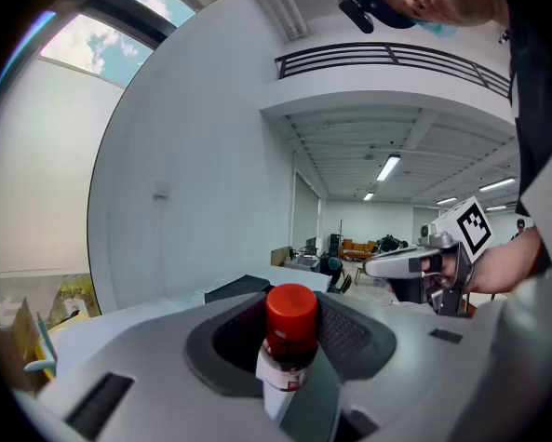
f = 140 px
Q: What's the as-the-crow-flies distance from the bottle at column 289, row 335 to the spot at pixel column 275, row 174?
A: Roughly 1.96 m
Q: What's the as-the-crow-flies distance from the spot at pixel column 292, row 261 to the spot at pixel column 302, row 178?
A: Roughly 2.28 m
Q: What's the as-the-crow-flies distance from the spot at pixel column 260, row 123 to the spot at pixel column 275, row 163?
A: Roughly 0.56 m
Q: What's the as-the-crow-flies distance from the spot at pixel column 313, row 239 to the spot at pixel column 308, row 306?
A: Roughly 5.23 m
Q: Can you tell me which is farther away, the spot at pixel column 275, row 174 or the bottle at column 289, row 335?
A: The spot at pixel column 275, row 174
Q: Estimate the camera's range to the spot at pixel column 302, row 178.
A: Roughly 3.61 m
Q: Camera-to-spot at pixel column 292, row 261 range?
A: Roughly 2.30 m
